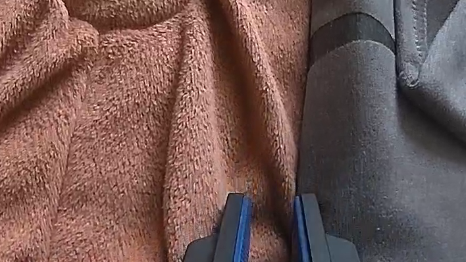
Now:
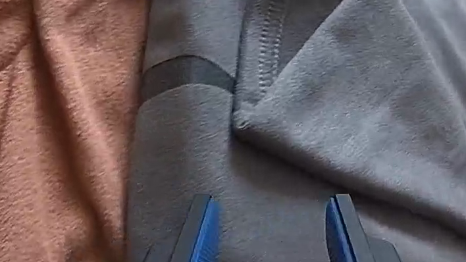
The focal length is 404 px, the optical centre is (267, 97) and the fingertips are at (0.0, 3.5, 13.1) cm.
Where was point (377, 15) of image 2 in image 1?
out of view
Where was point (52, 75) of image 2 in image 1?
[233, 27]
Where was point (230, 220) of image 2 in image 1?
[399, 179]
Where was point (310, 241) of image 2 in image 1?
[461, 207]
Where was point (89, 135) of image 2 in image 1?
[272, 92]
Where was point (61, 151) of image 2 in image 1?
[237, 108]
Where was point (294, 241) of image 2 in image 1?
[450, 206]
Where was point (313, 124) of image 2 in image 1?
[463, 92]
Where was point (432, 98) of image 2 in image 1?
out of view
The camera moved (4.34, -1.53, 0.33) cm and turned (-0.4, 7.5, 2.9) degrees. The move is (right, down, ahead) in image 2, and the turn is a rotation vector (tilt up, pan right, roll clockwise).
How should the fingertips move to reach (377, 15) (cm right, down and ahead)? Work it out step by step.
In image 1: out of view, so can't triangulate
Depth ≈ 19.9 cm
Right of the camera ≈ 5.7 cm
Down from the camera ≈ -4.2 cm
Offset = (right, down, depth) − fingertips = (5.7, -4.2, 19.9) − (0.0, 3.5, 13.1) = (5.7, -7.7, 6.8) cm
Between the fingers? no
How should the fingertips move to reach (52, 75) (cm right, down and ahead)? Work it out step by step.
In image 1: (233, 27)
Lens distortion: too large to triangulate
Depth ≈ 12.4 cm
Right of the camera ≈ -7.3 cm
Down from the camera ≈ -0.8 cm
Offset = (right, down, depth) − fingertips = (-7.3, -0.8, 12.4) − (0.0, 3.5, 13.1) = (-7.3, -4.3, -0.7) cm
Between the fingers? no
